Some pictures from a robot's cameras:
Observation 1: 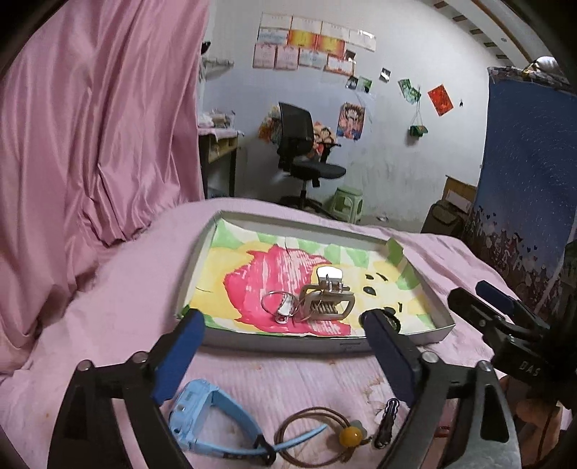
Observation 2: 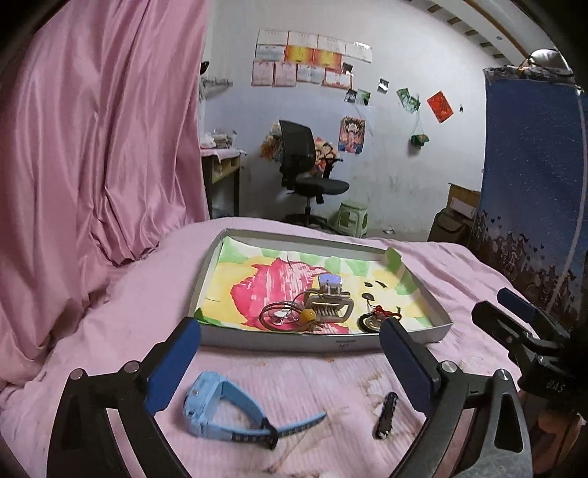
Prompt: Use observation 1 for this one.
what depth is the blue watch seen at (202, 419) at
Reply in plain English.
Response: The distance from the camera to the blue watch seen at (202, 419) comes out to 0.109 m.

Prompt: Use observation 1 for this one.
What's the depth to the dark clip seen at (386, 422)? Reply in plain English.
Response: The z-distance from the camera to the dark clip seen at (386, 422) is 0.143 m.

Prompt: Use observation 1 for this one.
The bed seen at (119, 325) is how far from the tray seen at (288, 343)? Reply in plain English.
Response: The vector from the tray seen at (288, 343) to the bed seen at (119, 325) has a length of 0.175 m.

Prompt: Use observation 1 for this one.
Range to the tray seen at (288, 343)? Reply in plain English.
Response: Seen from the camera, the tray seen at (288, 343) lies at a depth of 0.188 m.

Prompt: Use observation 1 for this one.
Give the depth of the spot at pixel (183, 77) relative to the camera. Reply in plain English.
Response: The spot at pixel (183, 77) has a depth from the camera of 0.687 m.

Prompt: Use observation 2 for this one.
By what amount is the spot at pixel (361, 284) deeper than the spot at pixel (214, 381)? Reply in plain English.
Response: Taking the spot at pixel (214, 381) as the reference, the spot at pixel (361, 284) is farther away by 0.230 m.

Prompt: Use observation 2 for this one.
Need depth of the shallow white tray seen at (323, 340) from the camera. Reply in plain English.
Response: The shallow white tray seen at (323, 340) is at a depth of 0.221 m.

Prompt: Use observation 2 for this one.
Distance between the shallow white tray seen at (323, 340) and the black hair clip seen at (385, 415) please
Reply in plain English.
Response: The distance from the shallow white tray seen at (323, 340) to the black hair clip seen at (385, 415) is 0.105 m.

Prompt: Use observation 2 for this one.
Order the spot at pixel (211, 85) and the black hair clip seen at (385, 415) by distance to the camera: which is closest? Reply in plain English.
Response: Looking at the spot at pixel (211, 85) and the black hair clip seen at (385, 415), the camera sits closer to the black hair clip seen at (385, 415).

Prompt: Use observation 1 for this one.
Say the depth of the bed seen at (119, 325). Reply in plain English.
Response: The estimated depth of the bed seen at (119, 325) from the camera is 0.173 m.

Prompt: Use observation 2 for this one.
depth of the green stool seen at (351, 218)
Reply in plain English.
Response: The depth of the green stool seen at (351, 218) is 2.041 m.

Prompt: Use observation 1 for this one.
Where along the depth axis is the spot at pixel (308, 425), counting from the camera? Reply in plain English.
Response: The spot at pixel (308, 425) lies at roughly 0.135 m from the camera.

